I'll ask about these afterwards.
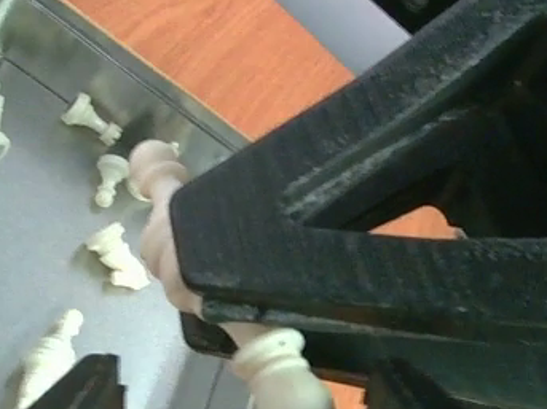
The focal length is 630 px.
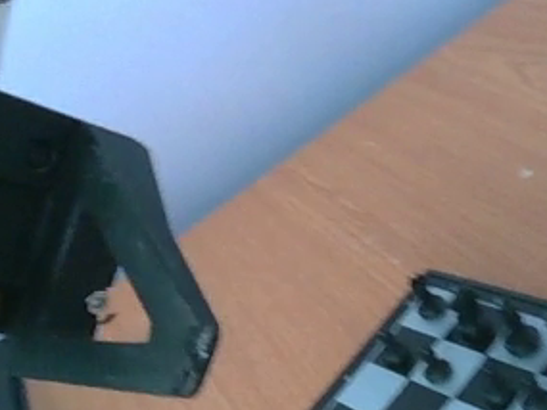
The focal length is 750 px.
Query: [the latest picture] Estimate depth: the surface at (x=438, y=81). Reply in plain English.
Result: Somewhere near 27.4 inches.
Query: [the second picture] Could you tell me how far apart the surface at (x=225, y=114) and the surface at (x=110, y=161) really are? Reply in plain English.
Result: My estimate is 22.8 inches.
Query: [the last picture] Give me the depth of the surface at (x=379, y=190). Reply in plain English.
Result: About 24.2 inches.
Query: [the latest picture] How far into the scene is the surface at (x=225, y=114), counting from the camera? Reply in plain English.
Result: I'd estimate 29.4 inches.
